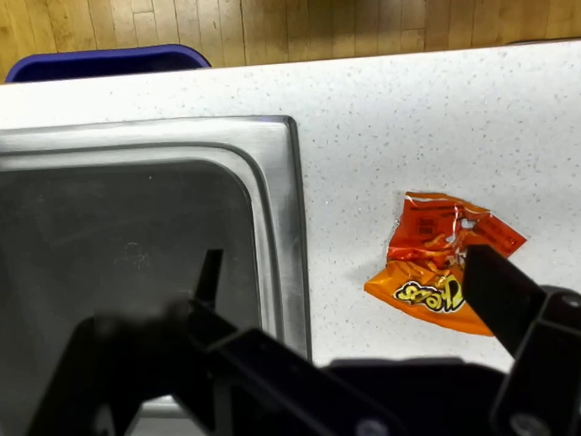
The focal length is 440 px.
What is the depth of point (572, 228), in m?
0.399
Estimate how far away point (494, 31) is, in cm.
113.1
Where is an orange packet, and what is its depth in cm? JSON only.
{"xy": [444, 224], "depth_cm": 38.4}
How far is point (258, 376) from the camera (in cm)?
8.4
